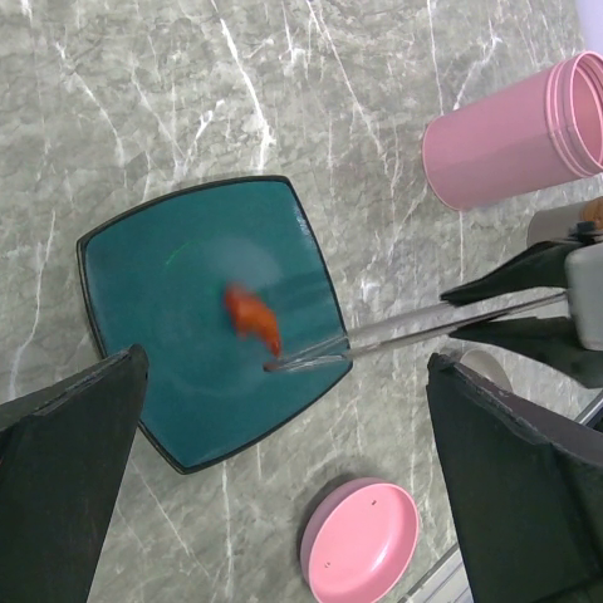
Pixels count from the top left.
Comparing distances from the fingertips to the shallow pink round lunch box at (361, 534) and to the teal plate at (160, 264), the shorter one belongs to the teal plate.
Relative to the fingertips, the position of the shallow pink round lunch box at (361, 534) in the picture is lower.
